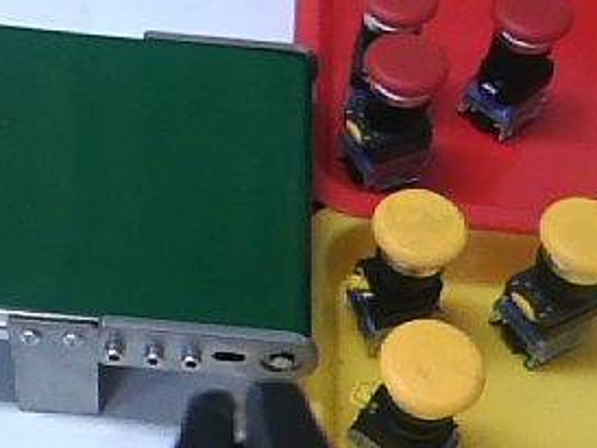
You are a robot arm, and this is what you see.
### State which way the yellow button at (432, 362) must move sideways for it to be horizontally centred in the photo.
Left.

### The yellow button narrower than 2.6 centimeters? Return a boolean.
False

